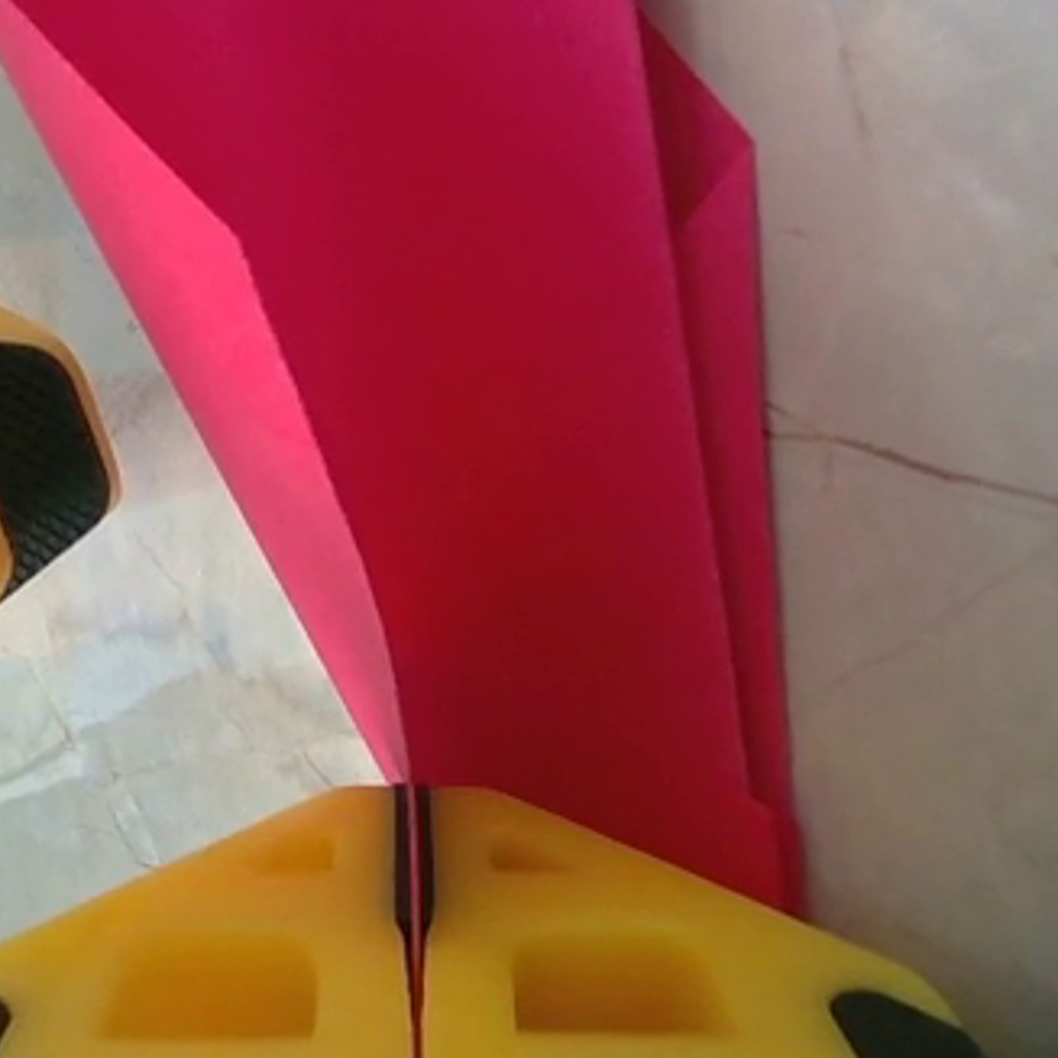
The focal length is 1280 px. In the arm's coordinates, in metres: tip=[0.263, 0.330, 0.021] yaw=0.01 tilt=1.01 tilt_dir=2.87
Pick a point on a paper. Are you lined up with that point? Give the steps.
Paper: at (412, 179)
Going straight down, the gripper lands at: (536, 809)
Offset right in the image: about -0.002 m
Offset up in the image: about 0.049 m
Image right, in the arm's axes = (cos(yaw), sin(yaw)) = (cos(0.01), sin(0.01)) = (1.000, 0.010)
Image up, in the arm's axes = (-sin(yaw), cos(yaw)) = (-0.010, 1.000)
Move = offset right * image right + offset up * image up = -0.002 * (1.000, 0.010) + 0.049 * (-0.010, 1.000) = (-0.002, 0.049) m
Goal = tip + move = (0.263, 0.330) + (-0.002, 0.049) = (0.261, 0.379) m
Length of the move = sqrt((-0.002)^2 + 0.049^2) = 0.049 m
Lined up (within 0.02 m)? 0.049 >= 0.02, so no
